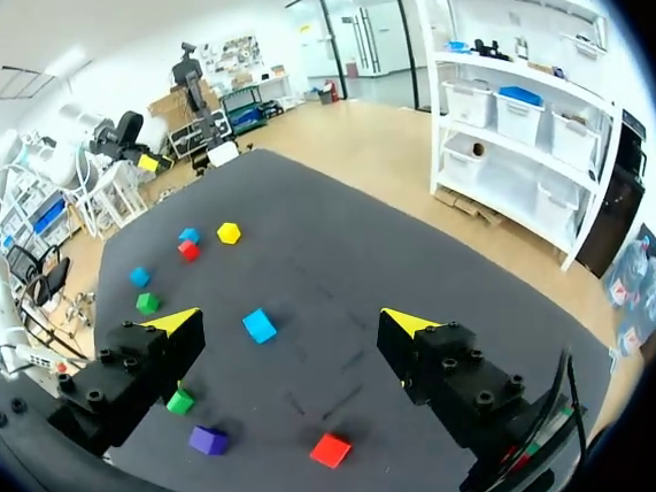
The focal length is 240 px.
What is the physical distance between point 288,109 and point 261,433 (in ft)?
15.698

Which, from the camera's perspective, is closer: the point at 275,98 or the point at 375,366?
the point at 375,366

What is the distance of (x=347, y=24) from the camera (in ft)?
8.851

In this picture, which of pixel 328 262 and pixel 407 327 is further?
pixel 328 262

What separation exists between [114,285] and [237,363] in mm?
431

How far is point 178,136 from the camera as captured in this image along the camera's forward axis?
306.6cm

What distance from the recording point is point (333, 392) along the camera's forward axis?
0.250 m

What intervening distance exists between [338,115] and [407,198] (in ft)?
7.475

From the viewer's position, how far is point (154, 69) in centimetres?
225.0

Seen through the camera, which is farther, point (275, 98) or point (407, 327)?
point (275, 98)

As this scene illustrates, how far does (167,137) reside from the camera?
3042 millimetres

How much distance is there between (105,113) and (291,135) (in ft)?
10.064

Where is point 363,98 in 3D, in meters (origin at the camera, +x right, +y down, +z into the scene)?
(0.700, -2.574, 3.692)

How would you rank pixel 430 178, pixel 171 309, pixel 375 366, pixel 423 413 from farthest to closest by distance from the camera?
pixel 430 178
pixel 171 309
pixel 375 366
pixel 423 413

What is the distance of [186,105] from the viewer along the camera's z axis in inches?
114.46

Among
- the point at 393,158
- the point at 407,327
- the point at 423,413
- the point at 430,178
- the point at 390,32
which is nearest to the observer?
the point at 407,327

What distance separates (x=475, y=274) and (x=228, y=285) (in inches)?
15.85

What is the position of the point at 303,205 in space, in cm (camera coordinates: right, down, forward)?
(-5.1, -8.8, 51.6)

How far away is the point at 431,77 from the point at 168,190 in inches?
126.42

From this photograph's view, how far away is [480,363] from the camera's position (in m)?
0.060

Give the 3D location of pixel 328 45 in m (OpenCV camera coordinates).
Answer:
(0.122, -3.450, 3.156)

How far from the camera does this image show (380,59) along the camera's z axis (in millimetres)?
2924

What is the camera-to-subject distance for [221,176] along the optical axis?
706mm
